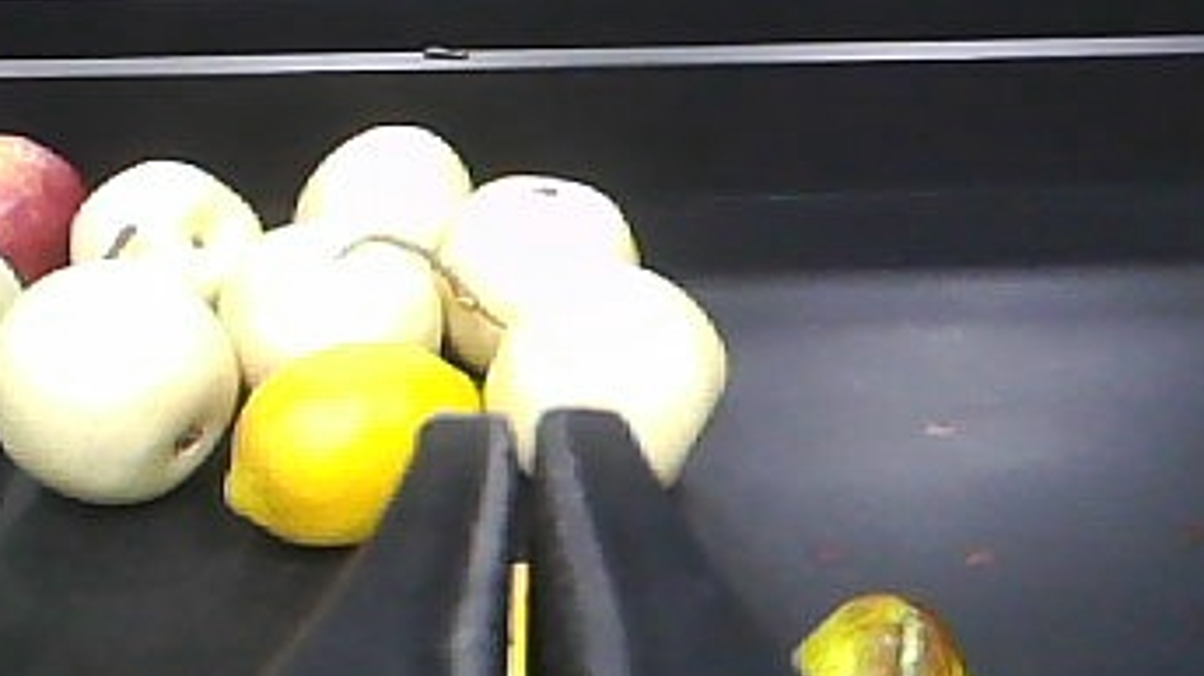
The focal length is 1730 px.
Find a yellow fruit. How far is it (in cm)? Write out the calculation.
Location: (327, 425)
Edge pixels: (260, 524), (412, 345)
Apparent size = √((412 − 260)² + (524 − 345)²) = 235 px
Real size ≈ 7.7 cm
Distance from the camera = focal length × real size / apparent size = 1730 × 7.7 / 235 = 56.7 cm
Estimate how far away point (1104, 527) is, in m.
0.595
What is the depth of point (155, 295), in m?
0.606
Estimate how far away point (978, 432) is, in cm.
64.9
